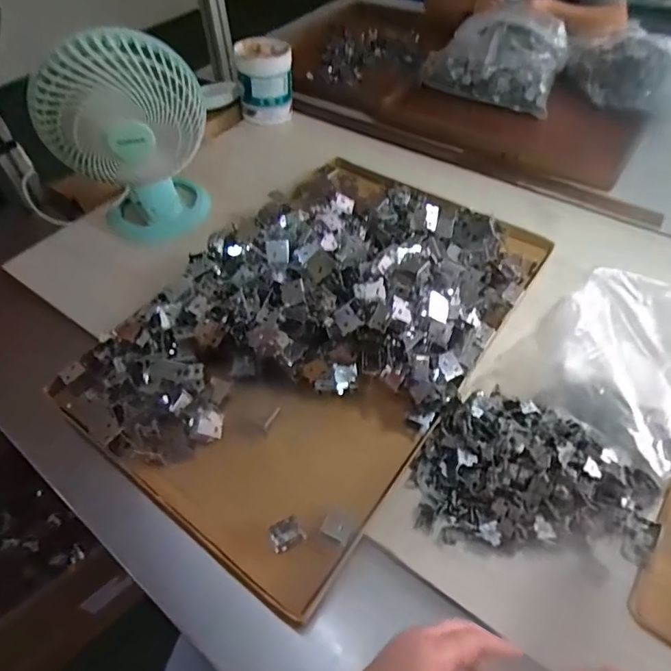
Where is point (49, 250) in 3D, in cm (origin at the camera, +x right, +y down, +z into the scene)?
(-57.5, -17.0, 95.7)

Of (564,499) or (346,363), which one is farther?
(346,363)

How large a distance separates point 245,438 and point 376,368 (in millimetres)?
181

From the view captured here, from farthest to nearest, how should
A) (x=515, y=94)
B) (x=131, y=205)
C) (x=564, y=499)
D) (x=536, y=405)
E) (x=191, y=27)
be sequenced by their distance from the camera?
(x=191, y=27)
(x=515, y=94)
(x=131, y=205)
(x=536, y=405)
(x=564, y=499)

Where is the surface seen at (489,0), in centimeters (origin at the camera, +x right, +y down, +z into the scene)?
(43.9, -95.3, 135.4)

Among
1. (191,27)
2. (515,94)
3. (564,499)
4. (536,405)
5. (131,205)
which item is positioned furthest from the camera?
(191,27)

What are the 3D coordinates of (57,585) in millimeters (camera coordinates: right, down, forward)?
(-537, 484, 921)

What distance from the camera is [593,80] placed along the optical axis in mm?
1045

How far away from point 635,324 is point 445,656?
1.428ft

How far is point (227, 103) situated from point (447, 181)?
556 mm

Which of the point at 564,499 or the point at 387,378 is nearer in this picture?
the point at 564,499

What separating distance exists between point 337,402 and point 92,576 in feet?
2.457

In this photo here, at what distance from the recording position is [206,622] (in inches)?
22.38

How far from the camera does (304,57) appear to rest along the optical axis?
4.357 feet

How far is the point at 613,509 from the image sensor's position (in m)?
0.503

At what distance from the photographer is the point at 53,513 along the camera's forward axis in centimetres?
112.8

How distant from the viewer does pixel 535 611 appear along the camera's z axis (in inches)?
18.62

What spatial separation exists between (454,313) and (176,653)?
51.7 cm

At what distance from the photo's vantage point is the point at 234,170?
1123mm

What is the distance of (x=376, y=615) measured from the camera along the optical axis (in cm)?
52.2

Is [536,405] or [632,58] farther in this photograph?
[632,58]

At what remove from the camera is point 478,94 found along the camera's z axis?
1.062 metres

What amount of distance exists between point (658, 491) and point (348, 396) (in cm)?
34.8
